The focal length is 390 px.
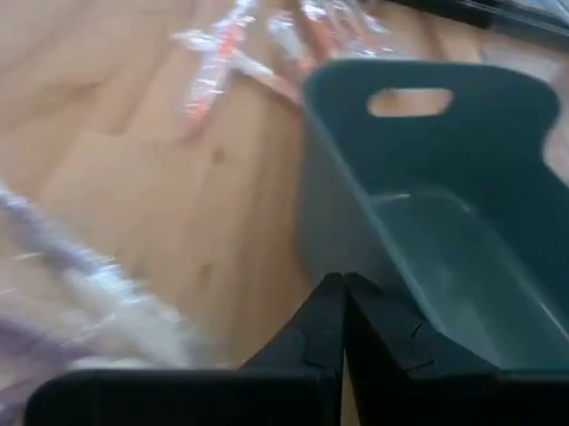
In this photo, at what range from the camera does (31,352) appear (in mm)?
127

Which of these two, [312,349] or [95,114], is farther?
[95,114]

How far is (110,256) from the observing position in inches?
6.63

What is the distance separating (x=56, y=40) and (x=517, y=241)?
31.0 cm

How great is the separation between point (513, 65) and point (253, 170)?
0.354 metres

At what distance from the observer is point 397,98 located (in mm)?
302

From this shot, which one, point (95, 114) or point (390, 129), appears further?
point (95, 114)

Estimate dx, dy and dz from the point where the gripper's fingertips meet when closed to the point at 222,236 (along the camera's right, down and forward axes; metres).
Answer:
(-0.048, -0.009, 0.077)

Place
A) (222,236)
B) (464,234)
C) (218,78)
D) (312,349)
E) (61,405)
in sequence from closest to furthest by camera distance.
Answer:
(61,405)
(312,349)
(222,236)
(464,234)
(218,78)

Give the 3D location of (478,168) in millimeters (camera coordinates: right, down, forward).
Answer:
(111, -26, 212)

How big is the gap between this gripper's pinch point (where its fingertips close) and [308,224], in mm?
56

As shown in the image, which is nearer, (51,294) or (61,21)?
(51,294)

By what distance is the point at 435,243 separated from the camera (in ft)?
0.670

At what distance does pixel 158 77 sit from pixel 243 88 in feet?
0.181

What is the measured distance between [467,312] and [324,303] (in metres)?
0.130

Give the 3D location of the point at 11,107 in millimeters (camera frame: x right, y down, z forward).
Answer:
(-144, -56, 213)

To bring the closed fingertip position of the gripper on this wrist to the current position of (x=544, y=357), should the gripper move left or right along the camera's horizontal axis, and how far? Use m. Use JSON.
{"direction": "right", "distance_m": 0.104}

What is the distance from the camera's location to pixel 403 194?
0.728 ft

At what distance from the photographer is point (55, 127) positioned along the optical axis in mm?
210

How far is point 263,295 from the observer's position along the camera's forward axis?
169 millimetres

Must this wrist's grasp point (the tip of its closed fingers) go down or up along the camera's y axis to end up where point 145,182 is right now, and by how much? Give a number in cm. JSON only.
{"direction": "up", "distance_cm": 3.5}

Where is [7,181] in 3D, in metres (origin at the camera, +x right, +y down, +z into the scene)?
(-0.125, -0.014, 0.182)

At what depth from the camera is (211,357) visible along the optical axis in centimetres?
14.8

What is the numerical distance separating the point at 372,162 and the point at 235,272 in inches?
3.61

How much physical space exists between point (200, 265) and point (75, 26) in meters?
0.212

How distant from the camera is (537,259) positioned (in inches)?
7.56

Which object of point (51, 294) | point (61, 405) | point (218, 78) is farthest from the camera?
point (218, 78)
